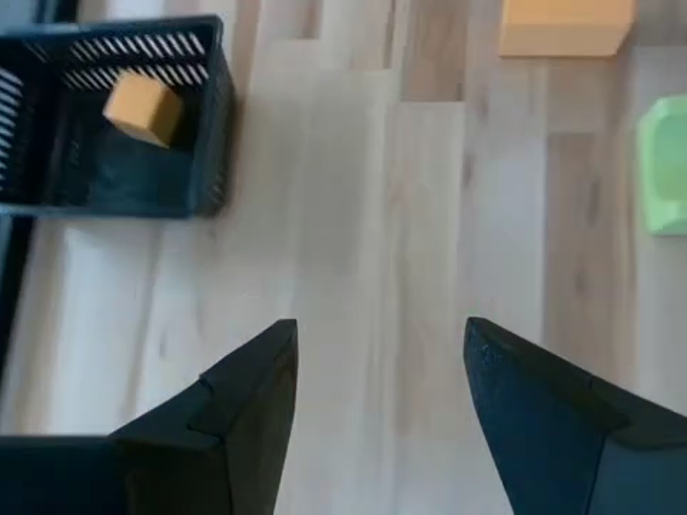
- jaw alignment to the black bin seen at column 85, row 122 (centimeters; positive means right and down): -18.8, -3.8
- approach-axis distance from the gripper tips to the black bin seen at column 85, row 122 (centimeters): 22.9
